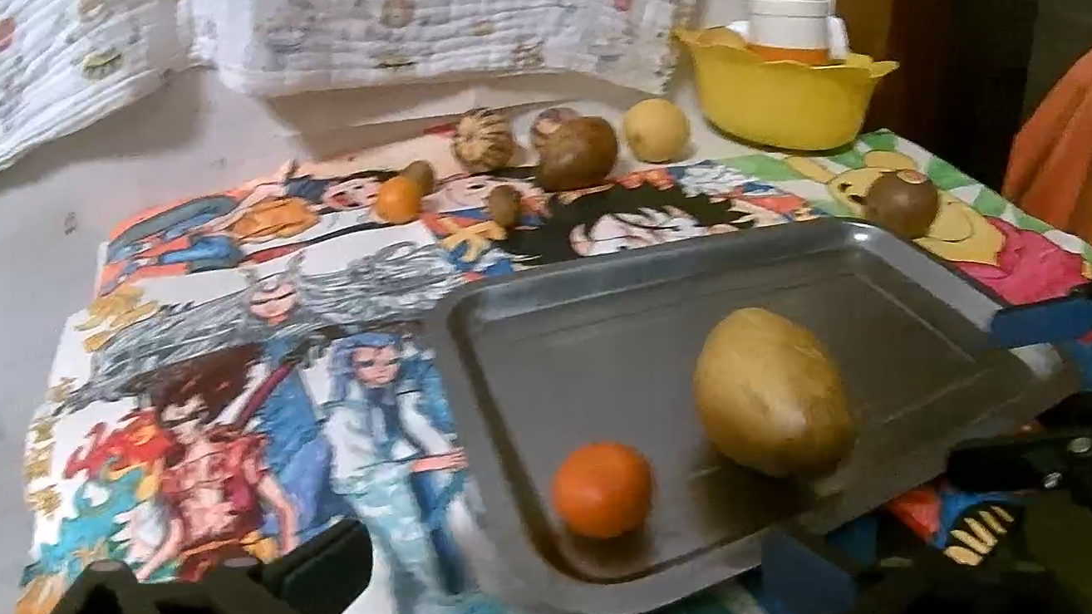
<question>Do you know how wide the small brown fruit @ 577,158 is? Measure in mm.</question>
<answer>Roughly 59 millimeters</answer>
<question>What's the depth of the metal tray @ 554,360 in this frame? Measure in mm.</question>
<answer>Roughly 288 millimeters</answer>
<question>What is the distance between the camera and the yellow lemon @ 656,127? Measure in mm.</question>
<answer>Roughly 478 millimeters</answer>
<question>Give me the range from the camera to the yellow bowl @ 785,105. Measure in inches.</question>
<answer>Roughly 19.1 inches</answer>
